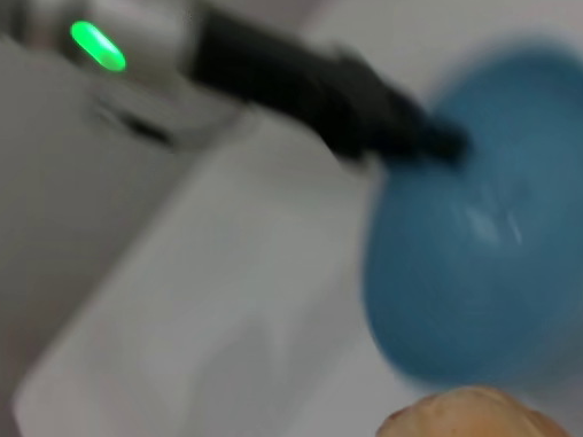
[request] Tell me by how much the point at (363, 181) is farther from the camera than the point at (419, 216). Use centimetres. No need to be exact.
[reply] 19 cm
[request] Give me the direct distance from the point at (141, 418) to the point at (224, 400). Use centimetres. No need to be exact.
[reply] 9 cm
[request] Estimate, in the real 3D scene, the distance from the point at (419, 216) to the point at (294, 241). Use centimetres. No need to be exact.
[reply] 22 cm
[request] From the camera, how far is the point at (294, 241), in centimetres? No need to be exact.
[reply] 59 cm
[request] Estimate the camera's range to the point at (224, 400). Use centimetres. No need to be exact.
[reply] 53 cm
